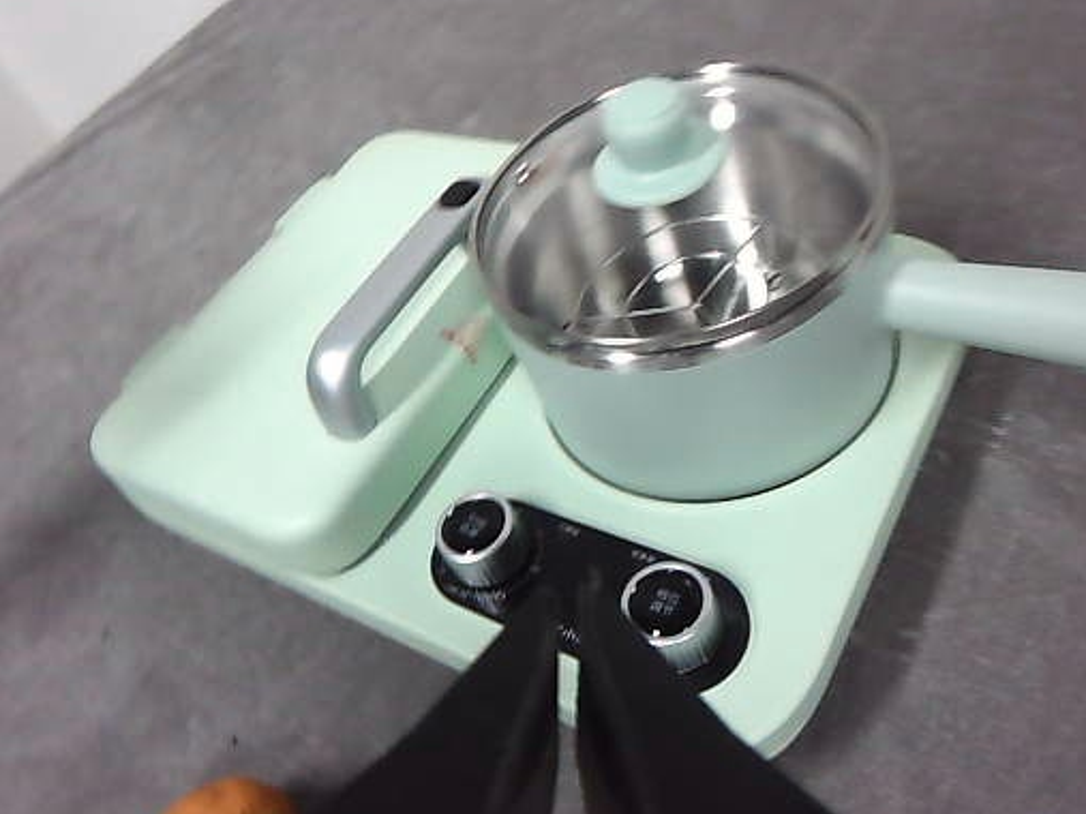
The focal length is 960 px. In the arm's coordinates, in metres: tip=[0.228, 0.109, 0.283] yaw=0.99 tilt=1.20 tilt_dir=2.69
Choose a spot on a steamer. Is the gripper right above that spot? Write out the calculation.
Steamer: pixel (720, 395)
Where the gripper would land: below the image
Error right in the image ≈ 0.012 m
Error up in the image ≈ 0.167 m
Image right, in the arm's axes = (cos(yaw), sin(yaw)) = (cos(0.99), sin(0.99)) = (0.549, 0.836)
Image up, in the arm's axes = (-sin(yaw), cos(yaw)) = (-0.836, 0.549)
Move = error right · image right + error up · image up = 0.012 · (0.549, 0.836) + 0.167 · (-0.836, 0.549) = (-0.133, 0.102) m
Target = tip + move = (0.228, 0.109) + (-0.133, 0.102) = (0.095, 0.211) m
Length of the move = √((-0.133)² + 0.102²) = 0.168 m
Lined up (within 0.02 m)? 0.168 ≥ 0.02, so no
